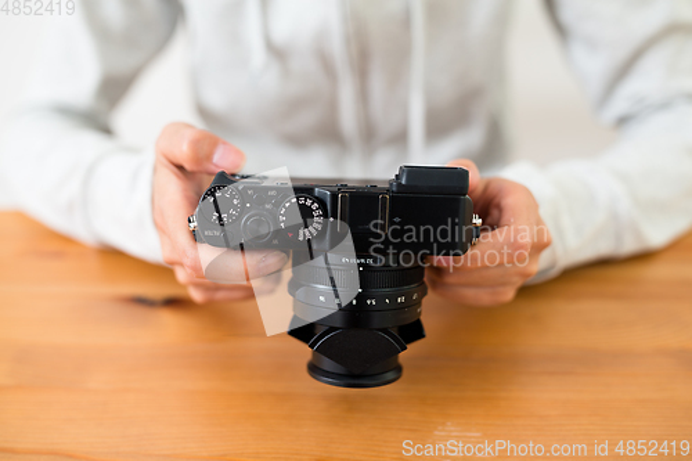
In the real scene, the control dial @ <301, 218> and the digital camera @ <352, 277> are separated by 0.033 metres, point to point.
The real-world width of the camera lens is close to 0.062 metres.
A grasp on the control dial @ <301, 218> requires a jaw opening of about 0.018 metres.
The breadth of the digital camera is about 0.096 metres.
